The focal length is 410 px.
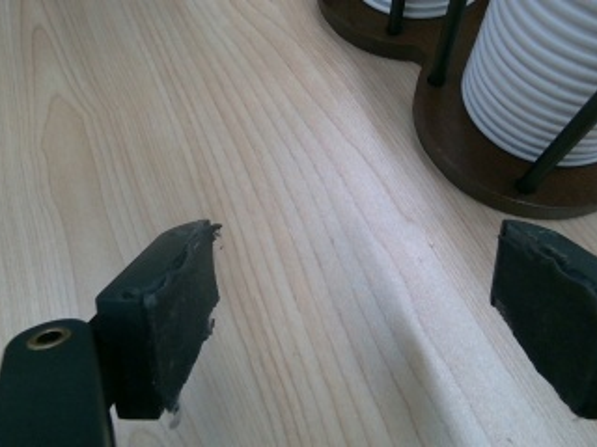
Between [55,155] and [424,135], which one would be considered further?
[55,155]

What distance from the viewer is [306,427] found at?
5.63 inches

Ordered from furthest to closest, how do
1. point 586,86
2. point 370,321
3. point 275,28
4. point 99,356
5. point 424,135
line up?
point 275,28, point 424,135, point 370,321, point 586,86, point 99,356

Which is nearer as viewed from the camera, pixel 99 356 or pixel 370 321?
pixel 99 356

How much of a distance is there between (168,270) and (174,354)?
0.015 m

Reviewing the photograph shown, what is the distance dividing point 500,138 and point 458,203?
1.26 inches

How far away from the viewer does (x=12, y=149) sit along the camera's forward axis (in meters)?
0.208

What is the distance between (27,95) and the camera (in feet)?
0.730

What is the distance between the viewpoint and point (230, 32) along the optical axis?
0.748 feet

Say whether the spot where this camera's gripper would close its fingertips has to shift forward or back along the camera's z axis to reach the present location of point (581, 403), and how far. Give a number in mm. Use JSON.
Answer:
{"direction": "back", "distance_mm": 44}

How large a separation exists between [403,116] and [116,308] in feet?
0.538

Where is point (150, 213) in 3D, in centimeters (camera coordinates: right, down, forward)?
(-6.6, -0.5, 18.5)

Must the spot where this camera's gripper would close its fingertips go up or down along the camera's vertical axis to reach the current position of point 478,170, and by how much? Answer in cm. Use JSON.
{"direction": "up", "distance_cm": 2.9}

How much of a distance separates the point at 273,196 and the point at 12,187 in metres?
0.125

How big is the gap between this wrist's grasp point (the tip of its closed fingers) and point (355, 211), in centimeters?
6.5

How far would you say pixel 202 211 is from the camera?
0.183 m

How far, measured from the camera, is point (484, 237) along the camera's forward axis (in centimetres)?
16.4

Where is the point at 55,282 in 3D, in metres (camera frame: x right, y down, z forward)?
(-0.102, 0.025, 0.176)

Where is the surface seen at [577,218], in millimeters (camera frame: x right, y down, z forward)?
(118, -2, 163)

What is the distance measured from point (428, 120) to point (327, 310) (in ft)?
0.312

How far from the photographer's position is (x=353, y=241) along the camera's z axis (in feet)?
0.557

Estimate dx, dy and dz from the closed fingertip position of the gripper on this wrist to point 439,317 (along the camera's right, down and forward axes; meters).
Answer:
(0.039, 0.030, 0.042)

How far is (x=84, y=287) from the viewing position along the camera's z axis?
174 millimetres

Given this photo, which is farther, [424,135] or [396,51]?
[396,51]

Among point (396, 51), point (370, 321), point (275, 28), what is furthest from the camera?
point (275, 28)

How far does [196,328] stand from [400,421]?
0.303 ft

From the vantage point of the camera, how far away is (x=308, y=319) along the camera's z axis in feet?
0.520
